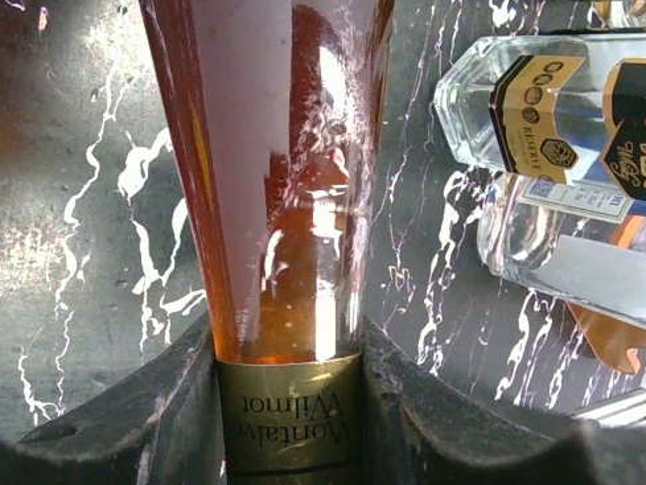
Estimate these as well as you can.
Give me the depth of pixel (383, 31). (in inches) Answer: roughly 3.9 in
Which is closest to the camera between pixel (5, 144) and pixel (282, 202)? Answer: pixel (282, 202)
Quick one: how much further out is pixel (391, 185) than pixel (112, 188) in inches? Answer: roughly 4.4 in
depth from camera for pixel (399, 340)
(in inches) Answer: roughly 14.9 in
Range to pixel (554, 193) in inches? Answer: roughly 14.5 in
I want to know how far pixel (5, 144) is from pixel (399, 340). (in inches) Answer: roughly 10.4 in
